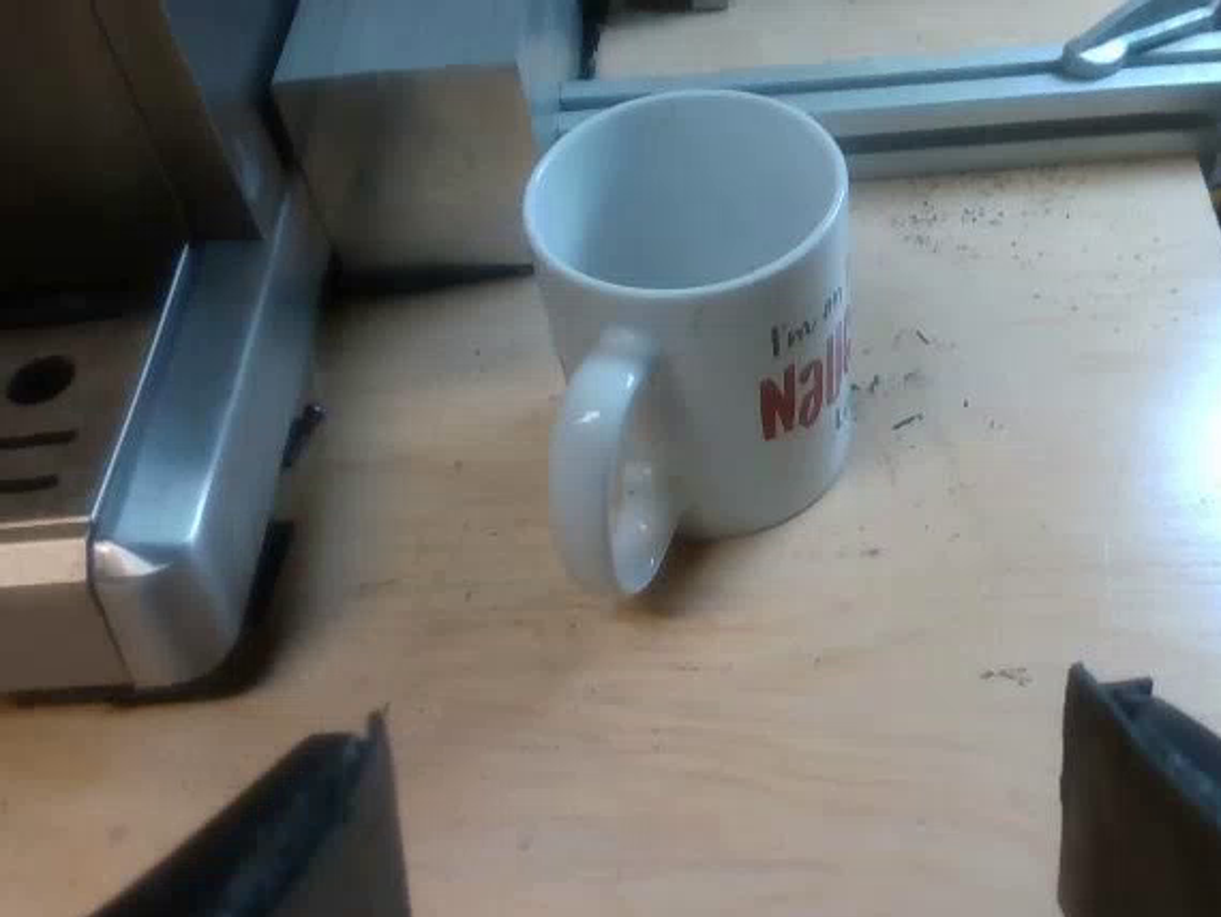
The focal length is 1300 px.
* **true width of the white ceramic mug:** 77 millimeters.
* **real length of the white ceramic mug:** 124 millimeters.
